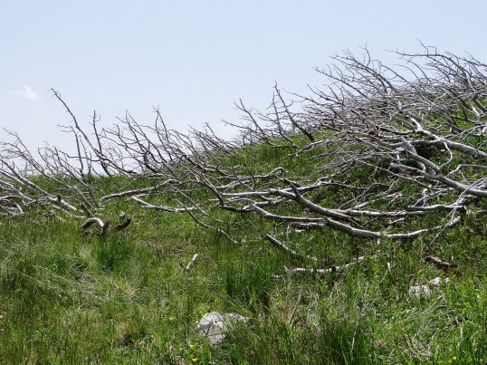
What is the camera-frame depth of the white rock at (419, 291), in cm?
376.2
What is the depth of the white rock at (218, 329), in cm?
360.5
